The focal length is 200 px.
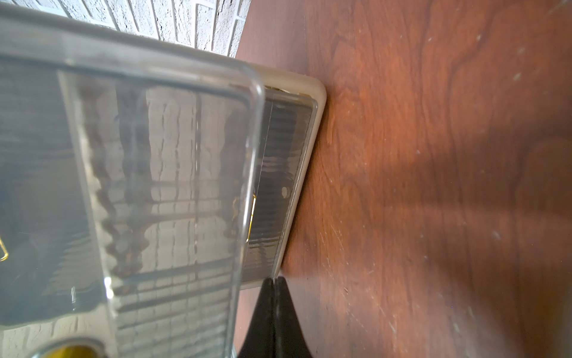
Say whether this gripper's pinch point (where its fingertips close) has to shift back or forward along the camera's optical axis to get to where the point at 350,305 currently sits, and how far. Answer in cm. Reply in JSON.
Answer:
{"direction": "forward", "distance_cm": 3.4}

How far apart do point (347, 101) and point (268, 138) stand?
0.058 metres

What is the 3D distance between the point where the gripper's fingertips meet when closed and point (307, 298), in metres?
0.101

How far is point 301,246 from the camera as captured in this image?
18.8 cm

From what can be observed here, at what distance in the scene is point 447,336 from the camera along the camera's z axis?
0.263 feet

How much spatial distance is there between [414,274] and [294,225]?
0.392ft

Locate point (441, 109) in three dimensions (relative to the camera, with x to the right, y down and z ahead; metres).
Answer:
(0.068, -0.026, 0.083)

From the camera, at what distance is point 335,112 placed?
14.6 cm

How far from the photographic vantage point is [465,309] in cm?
7.5

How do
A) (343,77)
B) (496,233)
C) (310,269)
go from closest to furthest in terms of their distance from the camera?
(496,233) < (343,77) < (310,269)

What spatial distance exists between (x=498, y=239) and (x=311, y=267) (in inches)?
4.98

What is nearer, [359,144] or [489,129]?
[489,129]

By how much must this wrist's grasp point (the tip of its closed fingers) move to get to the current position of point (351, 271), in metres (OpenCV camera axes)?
(0.047, 0.006, 0.034)

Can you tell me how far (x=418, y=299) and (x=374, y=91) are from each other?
0.101m

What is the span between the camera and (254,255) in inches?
7.58

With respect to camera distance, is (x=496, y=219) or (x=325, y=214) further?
(x=325, y=214)

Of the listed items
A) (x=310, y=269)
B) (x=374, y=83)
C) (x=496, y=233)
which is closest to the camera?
(x=496, y=233)

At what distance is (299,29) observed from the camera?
198mm

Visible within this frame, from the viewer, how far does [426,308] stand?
8.7 centimetres

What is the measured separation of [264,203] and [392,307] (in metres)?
0.105

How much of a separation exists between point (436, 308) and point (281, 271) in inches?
6.53

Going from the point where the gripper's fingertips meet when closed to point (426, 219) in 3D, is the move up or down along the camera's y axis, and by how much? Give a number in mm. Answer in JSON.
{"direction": "up", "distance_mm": 33}

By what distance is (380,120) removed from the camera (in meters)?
0.110

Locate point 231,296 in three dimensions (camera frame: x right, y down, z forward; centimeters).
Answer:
(-3.0, 7.2, 12.9)

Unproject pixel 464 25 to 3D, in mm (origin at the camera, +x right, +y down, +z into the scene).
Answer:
(72, -54, 77)

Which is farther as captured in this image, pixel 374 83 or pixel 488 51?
pixel 374 83

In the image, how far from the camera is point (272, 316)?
7.1 centimetres
